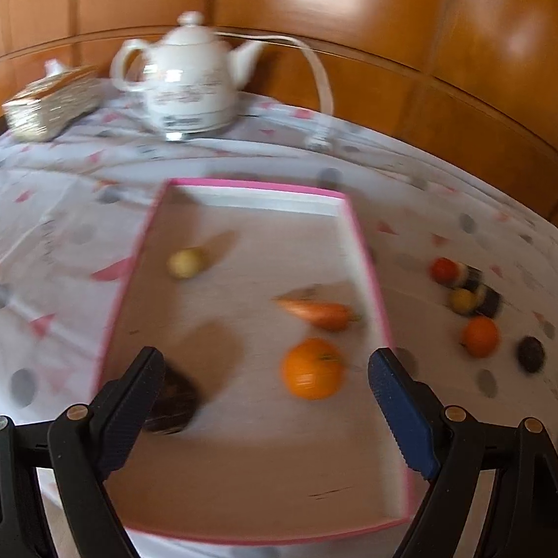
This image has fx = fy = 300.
Q: Tap the orange seen at column 312, row 367 on its side nearest the yellow fruit seen at column 187, row 262. Does it scoot left or right as the camera sees it?
A: Right
Q: If I nudge the yellow fruit seen at column 187, row 262 away from the orange seen at column 312, row 367, which way does it travel in the photo, right or left?
A: Left
